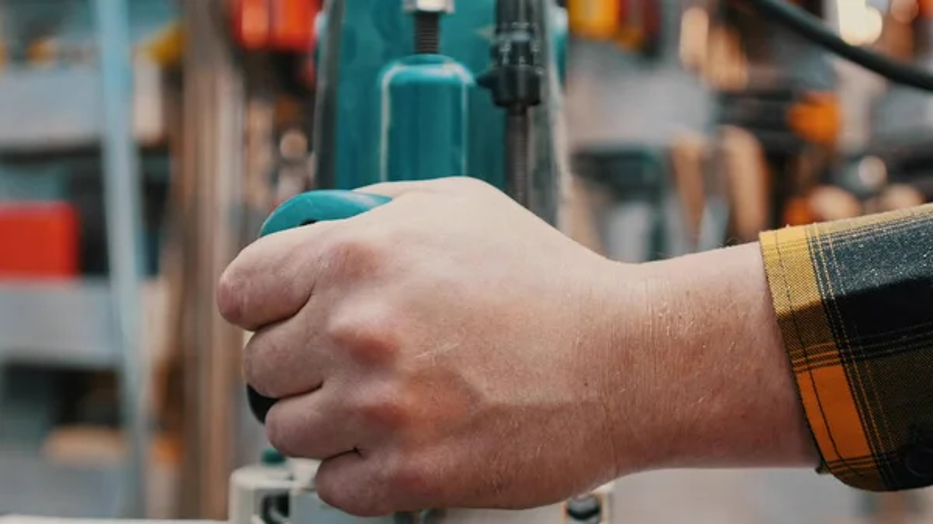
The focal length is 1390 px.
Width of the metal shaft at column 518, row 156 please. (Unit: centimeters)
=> Maybe 0.8 centimeters.
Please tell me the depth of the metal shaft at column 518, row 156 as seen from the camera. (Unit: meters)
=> The metal shaft at column 518, row 156 sits about 0.495 meters away.
